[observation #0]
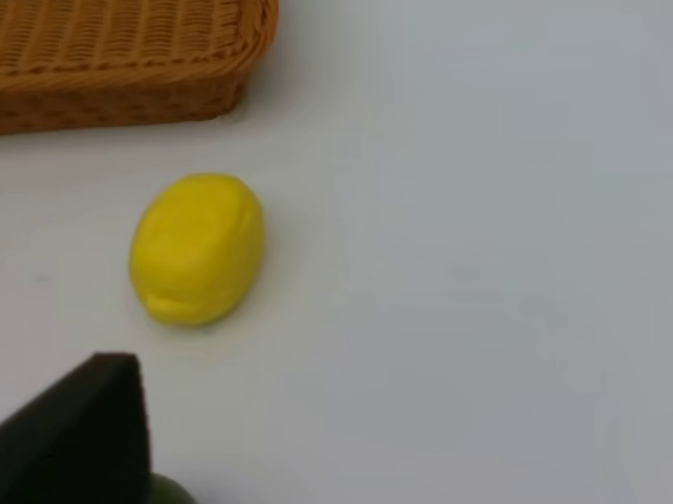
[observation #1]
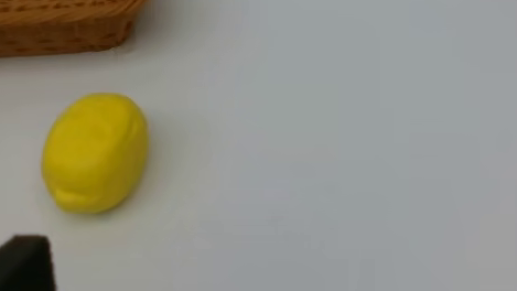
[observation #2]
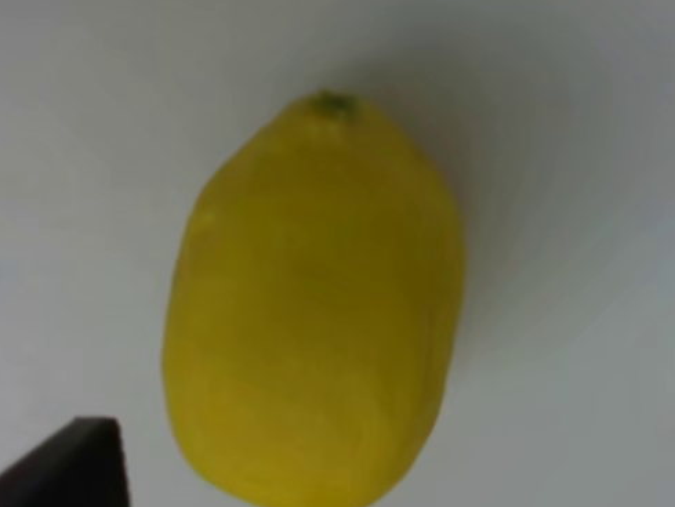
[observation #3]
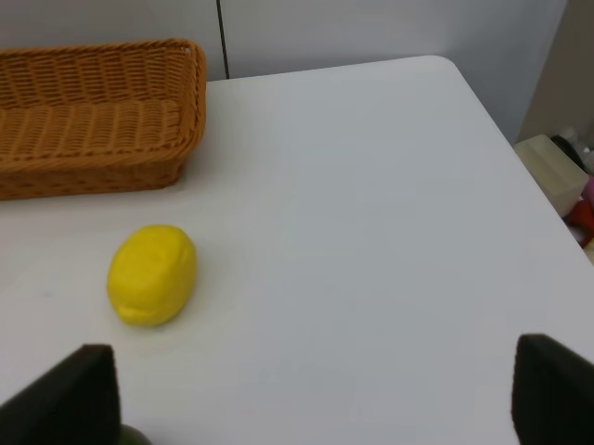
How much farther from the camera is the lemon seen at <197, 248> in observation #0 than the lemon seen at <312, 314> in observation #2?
25.7 cm.
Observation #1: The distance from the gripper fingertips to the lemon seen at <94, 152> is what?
Around 30.3 cm.
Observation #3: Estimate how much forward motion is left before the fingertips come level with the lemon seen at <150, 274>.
Around 26.0 cm.
